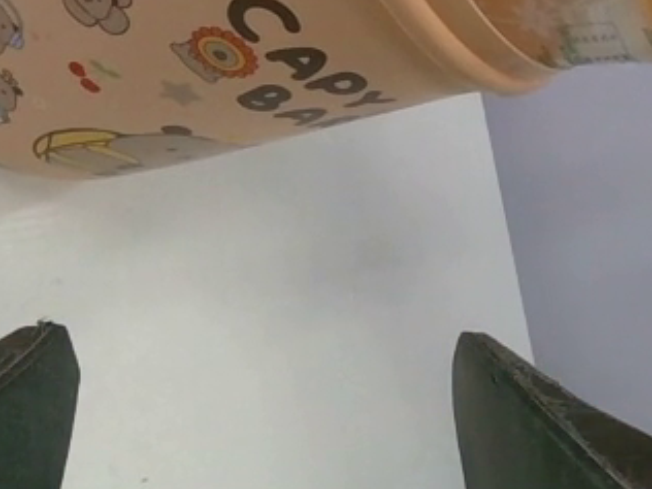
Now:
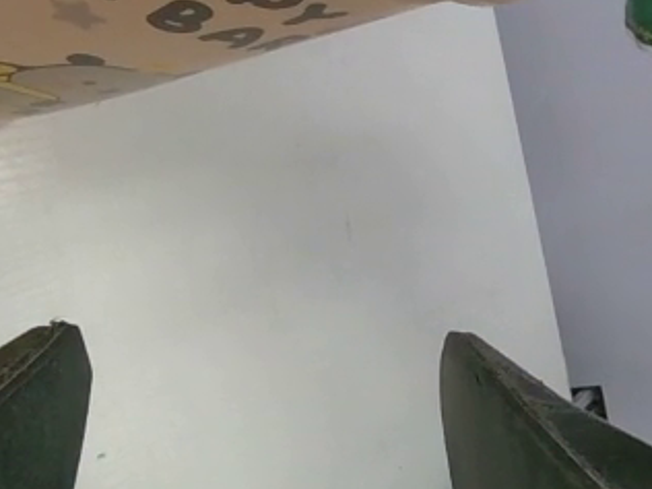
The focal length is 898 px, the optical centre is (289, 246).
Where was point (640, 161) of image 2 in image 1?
[615, 241]
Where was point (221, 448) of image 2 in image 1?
[246, 482]
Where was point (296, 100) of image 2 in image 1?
[312, 174]
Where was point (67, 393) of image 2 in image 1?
on the gripper
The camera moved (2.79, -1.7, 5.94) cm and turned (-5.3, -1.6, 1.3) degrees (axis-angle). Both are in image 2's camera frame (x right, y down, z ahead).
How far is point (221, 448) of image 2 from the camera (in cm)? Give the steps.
In image 1: (246, 482)
Lens distortion: small
Without the rotation = (246, 482) rotated by (5.3, 1.6, -1.3) degrees = (276, 396)
Shift in x = 276 - 221 = 55 px
Pixels from centre = 276 - 289 = -13 px
Depth = (focal length * move right - pixels from centre * move ahead) / shift = (898 * 2.79 - (-13) * 5.94) / 55 = (2505.42 - (-77.22)) / 55 = 2582.64 / 55 = 47.0 cm
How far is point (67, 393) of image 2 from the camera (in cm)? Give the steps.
In image 1: it moves with the camera, so can't triangulate
Estimated depth ≈ 13.7 cm
